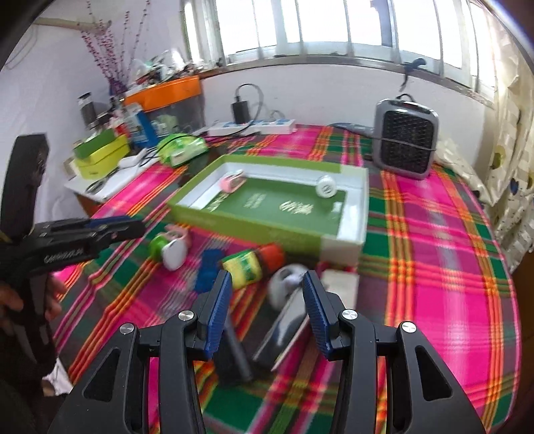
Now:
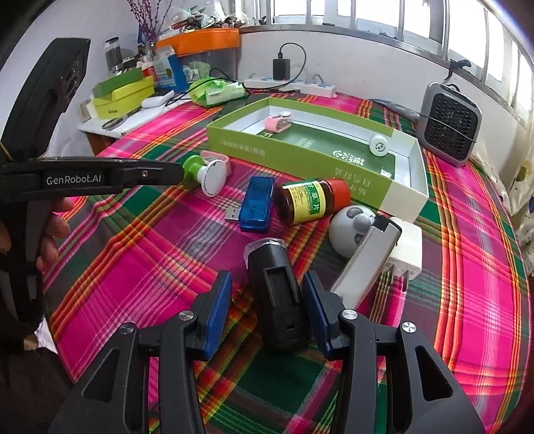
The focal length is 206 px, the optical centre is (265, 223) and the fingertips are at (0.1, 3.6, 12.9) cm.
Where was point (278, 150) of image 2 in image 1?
[224, 221]
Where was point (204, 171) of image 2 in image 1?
[165, 251]
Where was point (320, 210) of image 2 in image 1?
[256, 277]
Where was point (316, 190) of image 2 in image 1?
[248, 262]
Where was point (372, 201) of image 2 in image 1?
[311, 253]
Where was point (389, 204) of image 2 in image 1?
[327, 254]
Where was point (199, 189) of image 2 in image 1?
[165, 264]
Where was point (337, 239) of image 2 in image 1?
[272, 299]
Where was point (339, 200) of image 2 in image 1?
[273, 264]
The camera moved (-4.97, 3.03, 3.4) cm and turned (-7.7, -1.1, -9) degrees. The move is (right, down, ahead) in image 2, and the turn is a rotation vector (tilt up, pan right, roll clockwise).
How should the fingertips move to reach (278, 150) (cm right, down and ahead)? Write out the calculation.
Same point in image 1: (224, 221)
Lens distortion: small
Without the rotation = (224, 221) rotated by (7.7, 1.1, 9) degrees = (231, 187)
Disparity in x = 231 - 278 = -47 px
Pixels from centre = 231 - 265 = -34 px
Depth = (focal length * move right - pixels from centre * move ahead) / disparity = (206 * (-4.97) - (-34) * 3.4) / (-47) = (-1023.82 - (-115.6)) / (-47) = -908.22 / (-47) = 19.3 cm
Right of the camera ~ 1.3 cm
Down from the camera ~ -7.2 cm
Offset = (right, down, depth) - fingertips = (1.3, -7.2, 19.3) - (0.1, 3.6, 12.9) = (1.2, -10.8, 6.4) cm
Would closing now pinch that exact spot? no
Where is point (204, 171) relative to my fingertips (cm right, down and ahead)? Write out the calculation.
Same point in image 1: (165, 251)
Lens distortion: too large to triangulate
Depth ~ 16.3 cm
Right of the camera ~ -5.1 cm
Down from the camera ~ -4.4 cm
Offset = (right, down, depth) - fingertips = (-5.1, -4.4, 16.3) - (0.1, 3.6, 12.9) = (-5.2, -8.0, 3.4) cm
Would closing now pinch that exact spot? no
